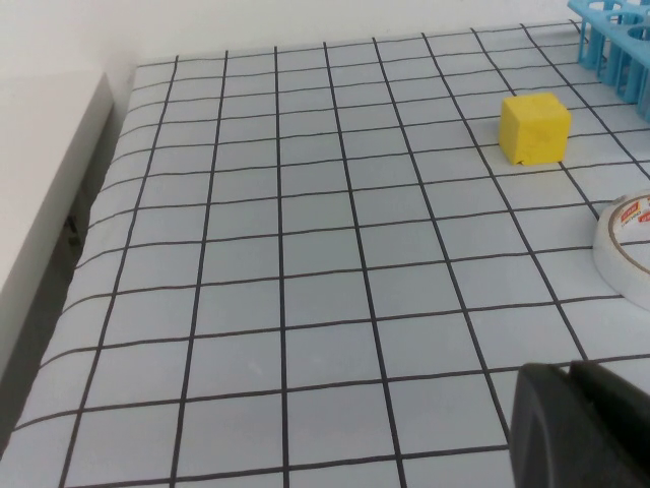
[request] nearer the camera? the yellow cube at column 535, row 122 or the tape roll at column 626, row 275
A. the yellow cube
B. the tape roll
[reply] B
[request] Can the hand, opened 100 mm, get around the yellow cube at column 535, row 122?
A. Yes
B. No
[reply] A
